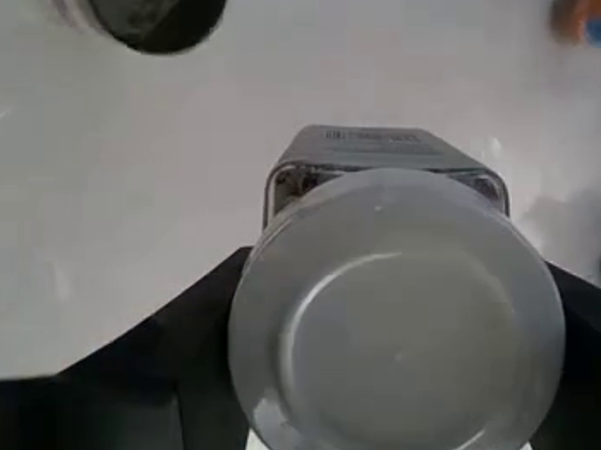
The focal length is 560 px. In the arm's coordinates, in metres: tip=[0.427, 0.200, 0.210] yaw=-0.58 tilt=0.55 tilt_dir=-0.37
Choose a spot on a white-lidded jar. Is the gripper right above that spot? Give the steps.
White-lidded jar: pixel (397, 316)
Spot straight below the gripper: (140, 120)
Error right in the picture ≈ -0.021 m, after correcting for the viewing angle (in raw pixels, the point is right of the landing spot)
Error up in the picture ≈ 0.010 m, after correcting for the viewing angle (in raw pixels, the point is below the landing spot)
Picture right, in the arm's axes = (cos(yaw), sin(yaw)) = (cos(-0.58), sin(-0.58)) = (0.836, -0.548)
Picture up, in the arm's axes = (-sin(yaw), cos(yaw)) = (0.548, 0.836)
Move = error right * picture right + error up * picture up = -0.021 * (0.836, -0.548) + 0.010 * (0.548, 0.836) = (-0.012, 0.020) m
Goal = tip + move = (0.427, 0.200) + (-0.012, 0.020) = (0.415, 0.220) m
Distance to move = sqrt((-0.012)^2 + 0.020^2) = 0.023 m
Lined up (within 0.02 m)? 0.023 >= 0.02, so no
